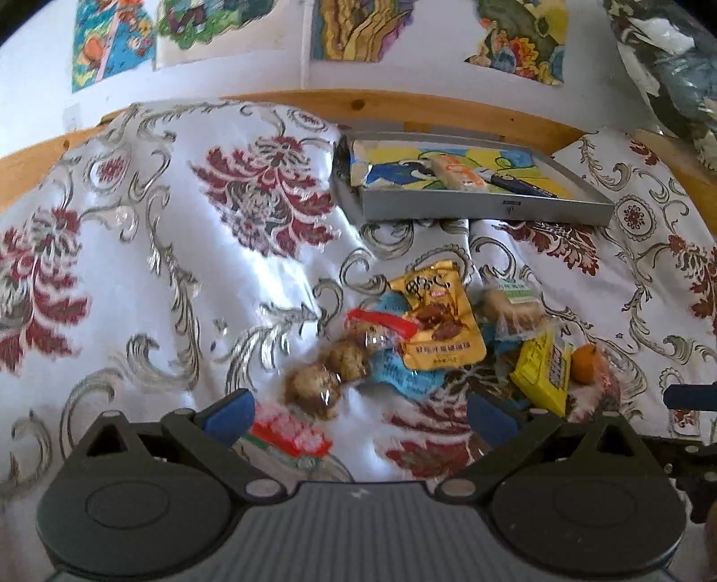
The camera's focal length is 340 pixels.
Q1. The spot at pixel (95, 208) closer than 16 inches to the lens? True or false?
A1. True.

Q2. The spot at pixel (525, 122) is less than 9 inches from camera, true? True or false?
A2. False.

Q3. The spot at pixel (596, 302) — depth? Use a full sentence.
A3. The z-distance from the camera to the spot at pixel (596, 302) is 11.5 inches.

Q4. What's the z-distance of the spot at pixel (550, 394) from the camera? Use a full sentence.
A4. The range from the camera to the spot at pixel (550, 394) is 7.7 inches.

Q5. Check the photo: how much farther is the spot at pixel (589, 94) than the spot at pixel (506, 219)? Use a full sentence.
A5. Subtracting the depth of the spot at pixel (506, 219) from that of the spot at pixel (589, 94) gives 6.1 inches.

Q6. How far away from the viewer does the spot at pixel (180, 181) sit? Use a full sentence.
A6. In this image, the depth of the spot at pixel (180, 181) is roughly 9.9 inches.

